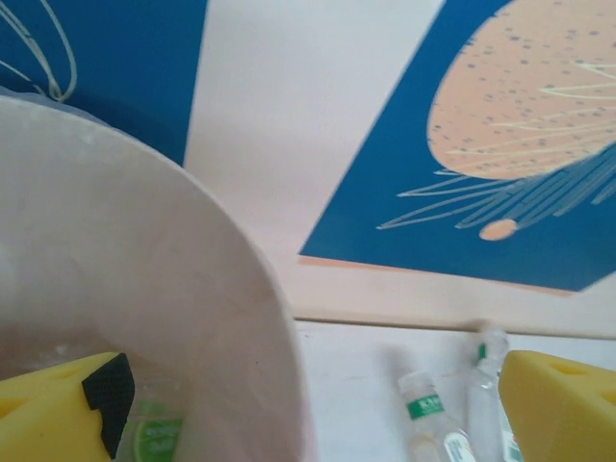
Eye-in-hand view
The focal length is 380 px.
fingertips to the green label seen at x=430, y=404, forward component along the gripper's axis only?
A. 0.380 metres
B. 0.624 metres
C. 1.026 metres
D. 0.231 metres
D
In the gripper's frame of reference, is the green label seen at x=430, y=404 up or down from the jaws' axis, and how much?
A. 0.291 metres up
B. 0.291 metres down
B
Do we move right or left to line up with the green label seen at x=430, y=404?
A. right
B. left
A
